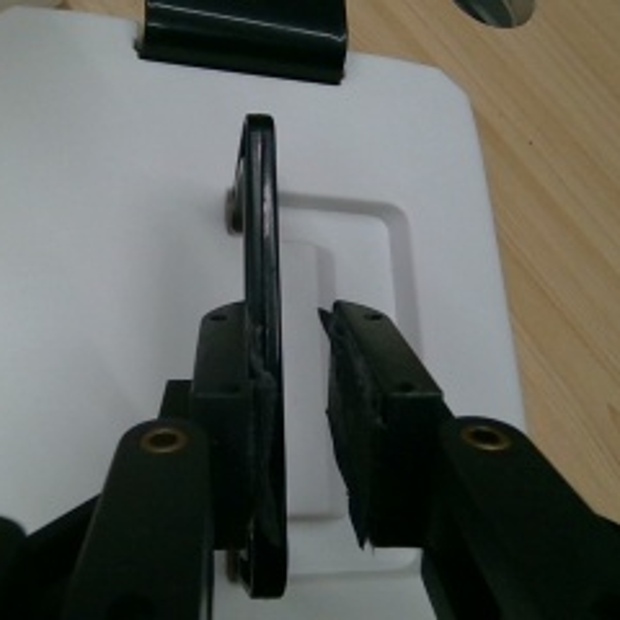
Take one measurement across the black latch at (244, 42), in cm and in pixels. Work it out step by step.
Physical size ≈ 7.1 cm
Edge pixels: (140, 42), (347, 42)
Apparent size = 347 - 140 = 207 px
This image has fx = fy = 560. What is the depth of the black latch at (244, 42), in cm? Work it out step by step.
Distance from the camera = focal length * physical size / apparent size = 560 * 7.1 / 207 = 19.2 cm
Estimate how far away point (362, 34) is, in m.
0.24
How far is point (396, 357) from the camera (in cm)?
8.7
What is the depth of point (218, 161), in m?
0.19
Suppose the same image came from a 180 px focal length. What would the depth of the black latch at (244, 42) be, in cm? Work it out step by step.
Distance from the camera = focal length * physical size / apparent size = 180 * 7.1 / 207 = 6.2 cm
